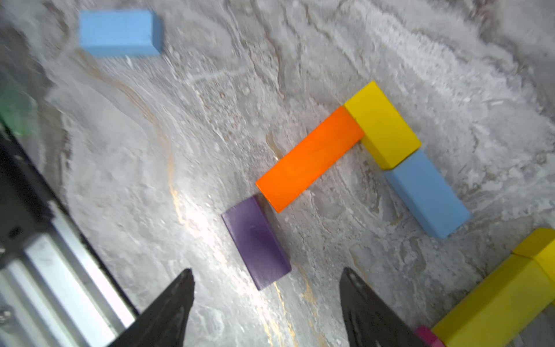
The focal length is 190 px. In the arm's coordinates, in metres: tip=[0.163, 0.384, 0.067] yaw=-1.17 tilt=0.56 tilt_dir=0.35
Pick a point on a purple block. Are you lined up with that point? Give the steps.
Purple block: at (255, 240)
Where the gripper would land: (267, 249)
Offset right in the image ≈ -0.009 m
Offset up in the image ≈ 0.006 m
Image right, in the arm's axes = (cos(yaw), sin(yaw)) = (cos(-1.17), sin(-1.17)) = (0.390, -0.921)
Image up, in the arm's axes = (-sin(yaw), cos(yaw)) = (0.921, 0.390)
Move = offset right · image right + offset up · image up = -0.009 · (0.390, -0.921) + 0.006 · (0.921, 0.390) = (0.002, 0.011) m
Goal = tip + move = (0.163, 0.384) + (0.002, 0.011) = (0.165, 0.395) m
Distance to move = √(0.002² + 0.011²) = 0.011 m
Lined up (within 0.02 m)? 0.011 < 0.02, so yes
